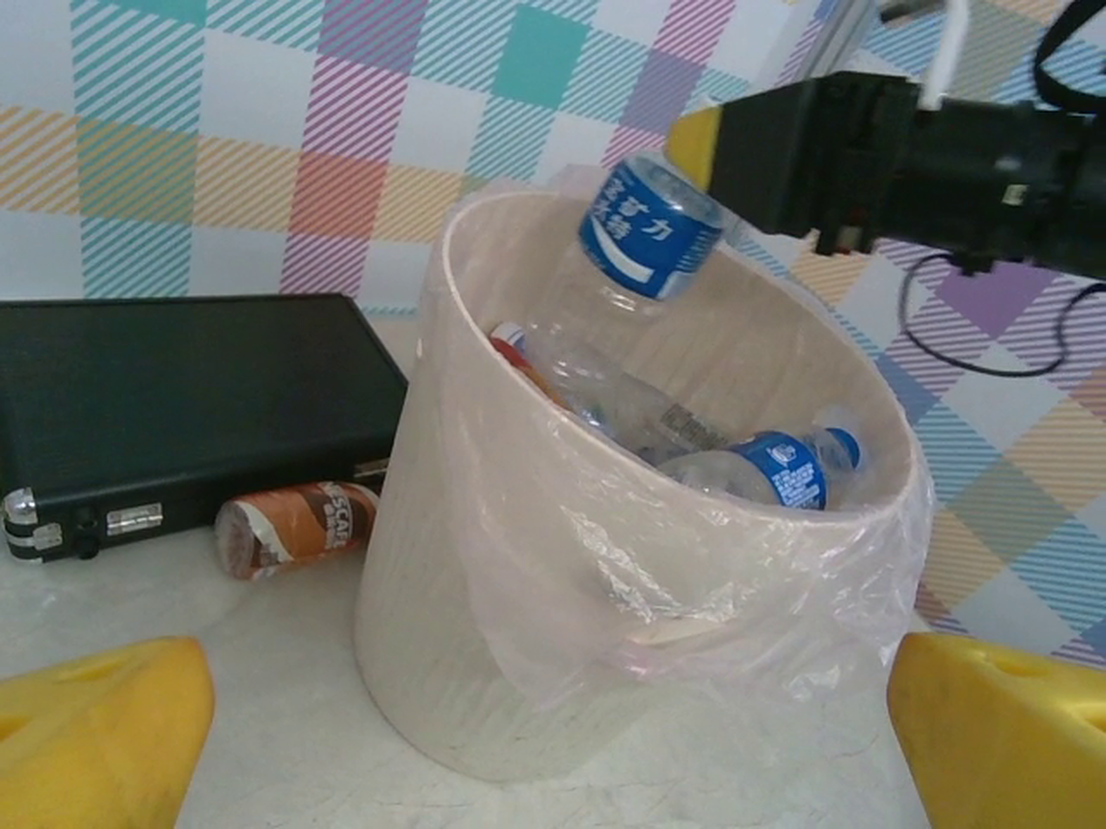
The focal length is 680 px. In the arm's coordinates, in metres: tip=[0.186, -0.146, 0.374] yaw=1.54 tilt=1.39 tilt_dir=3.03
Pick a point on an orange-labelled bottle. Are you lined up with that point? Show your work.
Orange-labelled bottle: pixel (294, 524)
Where the gripper would land if lowered vertically: below the image
Gap right in the image ~ -0.059 m
Gap up in the image ~ 0.258 m
Image right, in the arm's axes = (cos(yaw), sin(yaw)) = (cos(1.54), sin(1.54)) = (0.031, 1.000)
Image up, in the arm's axes = (-sin(yaw), cos(yaw)) = (-1.000, 0.031)
Move = gap right * image right + gap up * image up = -0.059 * (0.031, 1.000) + 0.258 * (-1.000, 0.031) = (-0.260, -0.051) m
New position = tip + move = (0.186, -0.146) + (-0.260, -0.051) = (-0.074, -0.197) m
Distance to move = sqrt((-0.260)**2 + (-0.051)**2) = 0.265 m
Lined up (within 0.02 m)? 0.265 >= 0.02, so no
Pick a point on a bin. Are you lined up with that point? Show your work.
Bin: pixel (458, 657)
Where the gripper would land if lowered vertically: below the image
Gap right in the image ~ 0.044 m
Gap up in the image ~ 0.149 m
Image right, in the arm's axes = (cos(yaw), sin(yaw)) = (cos(1.54), sin(1.54)) = (0.031, 1.000)
Image up, in the arm's axes = (-sin(yaw), cos(yaw)) = (-1.000, 0.031)
Move = gap right * image right + gap up * image up = 0.044 * (0.031, 1.000) + 0.149 * (-1.000, 0.031) = (-0.148, 0.049) m
New position = tip + move = (0.186, -0.146) + (-0.148, 0.049) = (0.038, -0.097) m
Distance to move = sqrt((-0.148)**2 + 0.049**2) = 0.156 m
Lined up (within 0.02 m)? 0.156 >= 0.02, so no
